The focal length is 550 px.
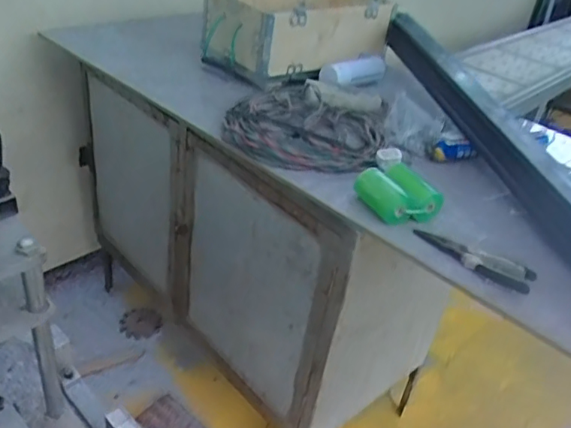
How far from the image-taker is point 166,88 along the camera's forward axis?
1.262m

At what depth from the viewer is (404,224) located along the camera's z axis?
93.6 cm

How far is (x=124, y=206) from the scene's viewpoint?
163.3cm

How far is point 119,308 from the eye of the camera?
1945 millimetres

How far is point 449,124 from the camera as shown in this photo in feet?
3.844

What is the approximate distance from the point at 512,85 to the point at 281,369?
147.6 cm

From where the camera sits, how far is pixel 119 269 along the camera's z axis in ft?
6.440

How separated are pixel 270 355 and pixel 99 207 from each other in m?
0.805

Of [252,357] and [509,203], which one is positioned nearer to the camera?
[509,203]

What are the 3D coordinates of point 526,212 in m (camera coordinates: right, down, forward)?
(0.431, -0.002, 0.989)

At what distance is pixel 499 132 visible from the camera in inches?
42.65

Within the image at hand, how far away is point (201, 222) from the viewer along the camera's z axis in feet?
4.318

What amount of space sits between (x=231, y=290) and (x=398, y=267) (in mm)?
442

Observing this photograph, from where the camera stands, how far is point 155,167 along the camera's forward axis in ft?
4.510

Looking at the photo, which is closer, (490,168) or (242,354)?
(490,168)

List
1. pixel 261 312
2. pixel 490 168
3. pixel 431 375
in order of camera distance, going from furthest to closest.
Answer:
pixel 431 375 → pixel 261 312 → pixel 490 168

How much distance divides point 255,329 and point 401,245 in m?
0.547

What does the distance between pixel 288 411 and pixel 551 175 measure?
772 millimetres

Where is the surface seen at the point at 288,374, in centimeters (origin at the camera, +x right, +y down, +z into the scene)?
(0.6, 36.0, 123.9)

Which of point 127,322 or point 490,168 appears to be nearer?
point 490,168

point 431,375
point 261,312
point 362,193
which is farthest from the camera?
point 431,375

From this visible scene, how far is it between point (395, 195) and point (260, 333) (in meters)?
0.546

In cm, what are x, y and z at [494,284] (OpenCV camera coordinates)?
(30.4, 10.3, 80.3)
